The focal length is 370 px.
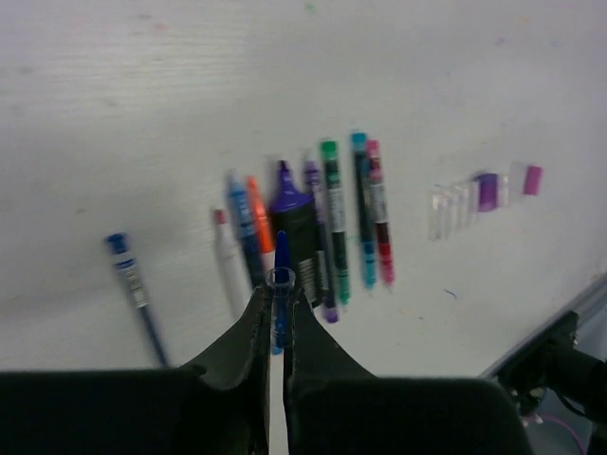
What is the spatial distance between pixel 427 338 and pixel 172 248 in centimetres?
26.0

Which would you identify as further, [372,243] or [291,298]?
[372,243]

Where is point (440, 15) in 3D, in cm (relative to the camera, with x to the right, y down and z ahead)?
(9.3, -15.3, 26.0)

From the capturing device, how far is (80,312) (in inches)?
6.68

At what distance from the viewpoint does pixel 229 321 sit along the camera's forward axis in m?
0.22

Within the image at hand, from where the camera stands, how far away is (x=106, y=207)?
0.545 feet

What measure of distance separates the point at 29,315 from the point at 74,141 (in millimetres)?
77

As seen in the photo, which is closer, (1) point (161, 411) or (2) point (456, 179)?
(1) point (161, 411)

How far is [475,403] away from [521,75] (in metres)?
0.39

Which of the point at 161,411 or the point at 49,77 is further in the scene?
the point at 49,77

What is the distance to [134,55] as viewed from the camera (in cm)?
15.9

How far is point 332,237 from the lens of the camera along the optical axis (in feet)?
0.81

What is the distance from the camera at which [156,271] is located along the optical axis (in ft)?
0.61

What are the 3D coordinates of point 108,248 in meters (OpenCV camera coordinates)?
(-0.093, 0.009, 0.170)

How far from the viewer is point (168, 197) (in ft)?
0.59

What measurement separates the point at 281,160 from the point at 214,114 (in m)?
0.04

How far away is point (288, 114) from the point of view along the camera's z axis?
20.9 cm
